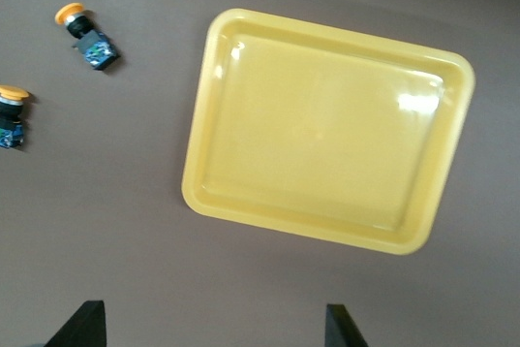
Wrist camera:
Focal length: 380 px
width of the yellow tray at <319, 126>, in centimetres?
33.8
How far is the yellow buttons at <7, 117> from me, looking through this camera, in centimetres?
49.6
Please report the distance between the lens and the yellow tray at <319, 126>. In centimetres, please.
50.1
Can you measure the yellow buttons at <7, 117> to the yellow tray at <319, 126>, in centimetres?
41.6
